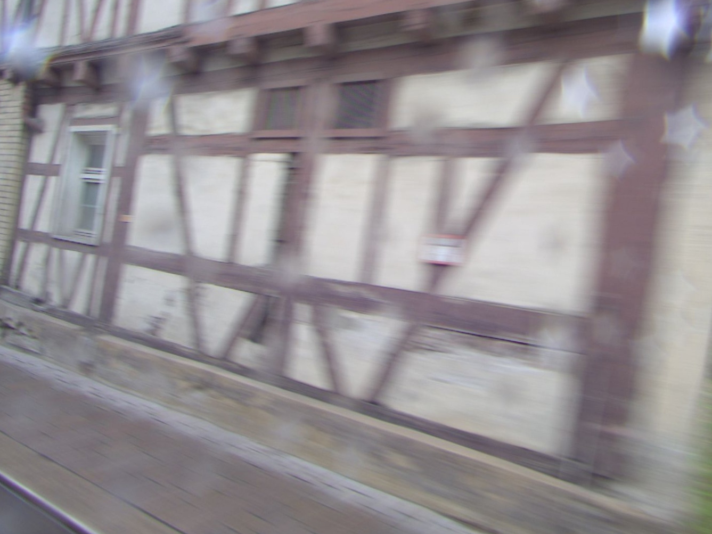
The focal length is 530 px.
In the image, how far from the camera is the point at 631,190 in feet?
9.63

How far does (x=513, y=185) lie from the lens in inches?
132

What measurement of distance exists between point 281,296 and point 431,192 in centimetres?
156

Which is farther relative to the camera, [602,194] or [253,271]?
[253,271]

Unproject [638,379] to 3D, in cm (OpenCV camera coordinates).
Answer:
(159, 61, 279)

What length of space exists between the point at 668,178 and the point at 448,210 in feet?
4.55

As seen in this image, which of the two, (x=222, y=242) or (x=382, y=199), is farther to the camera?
(x=222, y=242)

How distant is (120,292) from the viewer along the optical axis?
5819mm

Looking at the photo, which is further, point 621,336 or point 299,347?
point 299,347

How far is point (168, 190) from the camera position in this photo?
5.52 metres

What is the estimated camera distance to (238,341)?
4702 mm

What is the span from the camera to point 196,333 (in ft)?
16.6

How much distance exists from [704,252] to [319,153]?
2906 mm

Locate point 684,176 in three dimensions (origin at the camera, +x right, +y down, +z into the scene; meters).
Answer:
(1.83, -0.49, 2.77)

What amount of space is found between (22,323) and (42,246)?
941 millimetres

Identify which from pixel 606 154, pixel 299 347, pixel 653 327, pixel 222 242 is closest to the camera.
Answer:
pixel 653 327

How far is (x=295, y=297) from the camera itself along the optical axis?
4.40 metres

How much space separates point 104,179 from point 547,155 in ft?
16.6

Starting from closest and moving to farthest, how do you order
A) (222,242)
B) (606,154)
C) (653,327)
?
(653,327), (606,154), (222,242)

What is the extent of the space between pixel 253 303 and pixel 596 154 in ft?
9.69

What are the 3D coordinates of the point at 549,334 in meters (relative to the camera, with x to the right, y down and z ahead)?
(1.19, 0.40, 3.12)

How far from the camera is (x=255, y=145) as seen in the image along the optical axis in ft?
16.0

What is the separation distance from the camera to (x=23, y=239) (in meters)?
7.31
